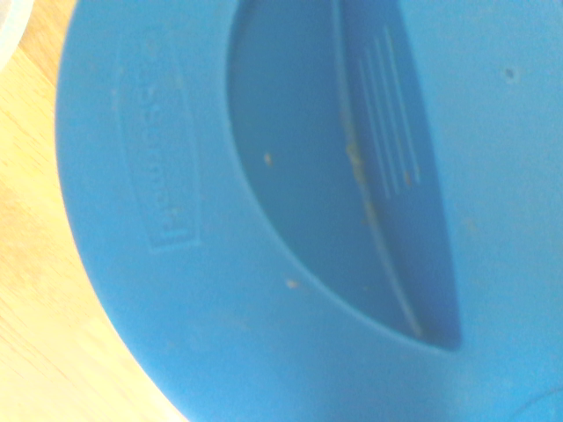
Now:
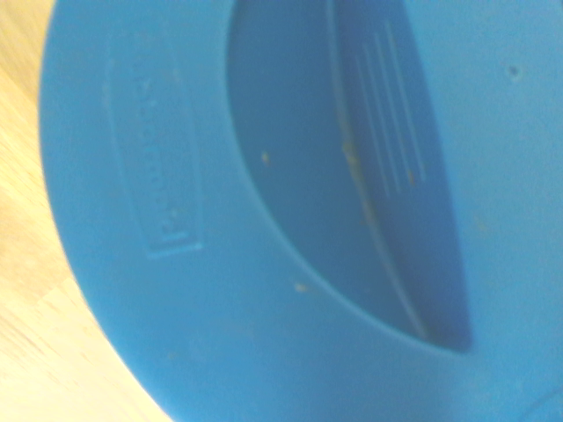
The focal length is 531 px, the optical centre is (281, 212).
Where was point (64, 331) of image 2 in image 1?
[104, 365]
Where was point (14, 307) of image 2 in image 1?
[50, 335]
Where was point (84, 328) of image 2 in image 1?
[126, 362]
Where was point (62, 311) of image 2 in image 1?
[102, 342]
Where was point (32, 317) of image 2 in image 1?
[69, 348]
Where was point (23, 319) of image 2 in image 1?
[59, 350]
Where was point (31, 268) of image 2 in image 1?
[70, 292]
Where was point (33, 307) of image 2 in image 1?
[71, 336]
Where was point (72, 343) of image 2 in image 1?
[112, 379]
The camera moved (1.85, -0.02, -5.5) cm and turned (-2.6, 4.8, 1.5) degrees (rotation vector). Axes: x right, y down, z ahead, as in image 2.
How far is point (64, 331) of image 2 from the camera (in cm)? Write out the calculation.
Match in image 1: (104, 365)
Lens distortion: small
Without the rotation = (104, 365) rotated by (2.6, -4.8, -1.5) degrees = (59, 349)
Shift in y = 349 - 331 = 18 px
Pixels from centre = 349 - 212 = 137 px
Depth = (focal length × move down - pixels from centre × move ahead) / shift = (531 × (-0.02) - 137 × (-5.5)) / 18 = (-10.62 - (-753.5)) / 18 = 742.88 / 18 = 41.3 cm
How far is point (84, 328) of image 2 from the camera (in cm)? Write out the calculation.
Match in image 1: (126, 362)
Lens distortion: small
Without the rotation = (126, 362) rotated by (2.6, -4.8, -1.5) degrees = (82, 345)
Shift in y = 345 - 328 = 17 px
Pixels from centre = 345 - 212 = 133 px
Depth = (focal length × move down - pixels from centre × move ahead) / shift = (531 × (-0.02) - 133 × (-5.5)) / 17 = (-10.62 - (-731.5)) / 17 = 720.88 / 17 = 42.4 cm
